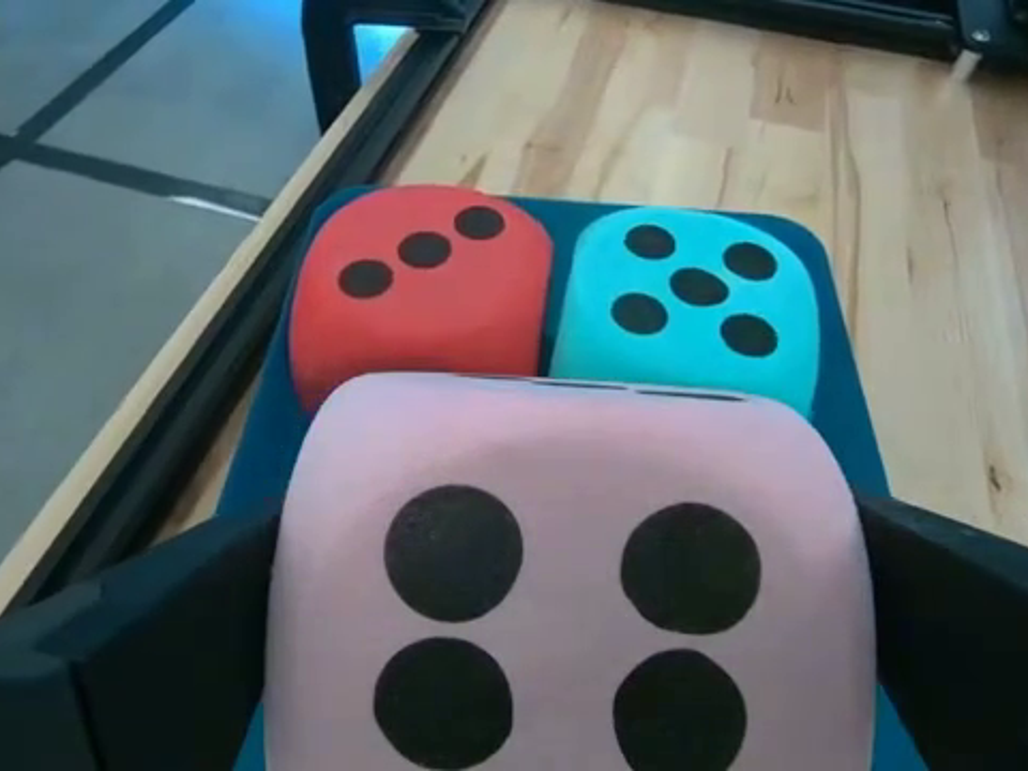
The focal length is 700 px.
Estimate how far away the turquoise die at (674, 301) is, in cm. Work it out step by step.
True size ≈ 7.7 cm
Edges: (566, 285), (816, 322)
Apparent size = √((816 − 566)² + (322 − 285)²) = 253 px
Depth = focal length × true size ÷ apparent size = 700 × 7.7 ÷ 253 = 21.3 cm
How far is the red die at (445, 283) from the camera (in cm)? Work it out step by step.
True size ≈ 8.2 cm
Edges: (291, 310), (549, 265)
Apparent size = √((549 − 291)² + (310 − 265)²) = 262 px
Depth = focal length × true size ÷ apparent size = 700 × 8.2 ÷ 262 = 21.9 cm
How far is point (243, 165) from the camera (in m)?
1.70
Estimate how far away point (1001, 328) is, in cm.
31.9
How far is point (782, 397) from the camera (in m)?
0.20
